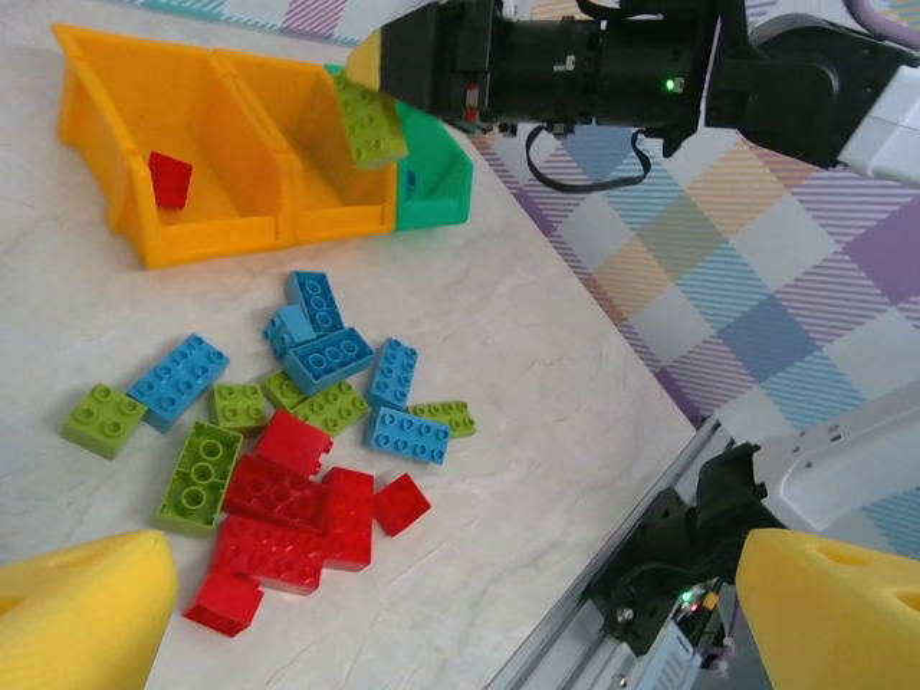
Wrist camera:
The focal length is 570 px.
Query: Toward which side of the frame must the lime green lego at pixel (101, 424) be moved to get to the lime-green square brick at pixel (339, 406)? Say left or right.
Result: right
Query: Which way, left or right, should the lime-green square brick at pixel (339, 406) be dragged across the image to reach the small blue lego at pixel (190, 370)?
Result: left
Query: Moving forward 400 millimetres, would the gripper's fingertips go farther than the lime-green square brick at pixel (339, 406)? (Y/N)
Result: Y
